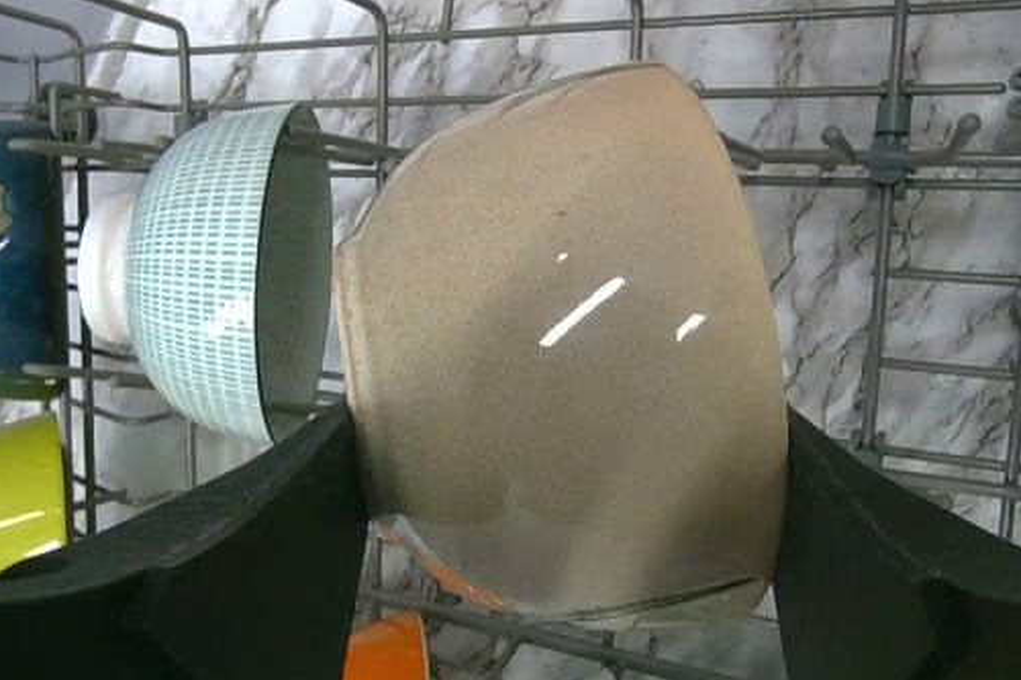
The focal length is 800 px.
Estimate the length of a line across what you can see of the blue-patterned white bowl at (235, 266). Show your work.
Real size: about 9.5 cm
Edges: (228, 113), (228, 433)
Size in the image = 433 - 113 = 320 px
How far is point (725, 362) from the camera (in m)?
0.12
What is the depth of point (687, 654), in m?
0.33
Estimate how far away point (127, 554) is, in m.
0.08
